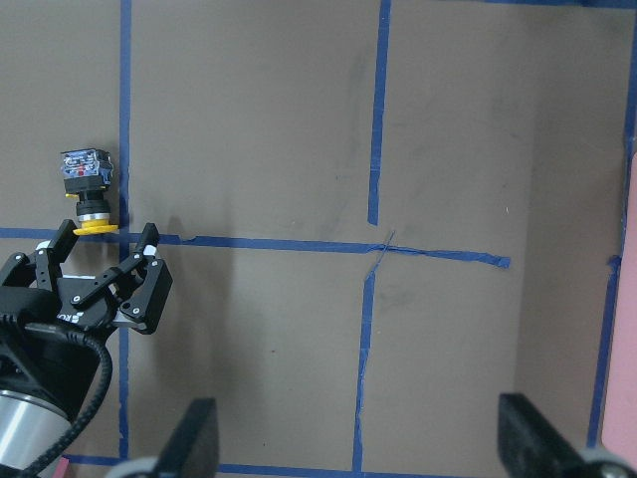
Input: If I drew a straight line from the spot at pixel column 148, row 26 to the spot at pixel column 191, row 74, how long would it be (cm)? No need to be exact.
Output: Around 6 cm.
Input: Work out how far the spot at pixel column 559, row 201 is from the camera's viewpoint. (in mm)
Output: It's about 436 mm away.
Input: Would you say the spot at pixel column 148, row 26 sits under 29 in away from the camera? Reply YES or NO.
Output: YES.
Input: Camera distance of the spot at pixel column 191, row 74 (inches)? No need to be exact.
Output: The depth is 17 in.
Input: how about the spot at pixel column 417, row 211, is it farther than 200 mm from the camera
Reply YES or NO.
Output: YES.
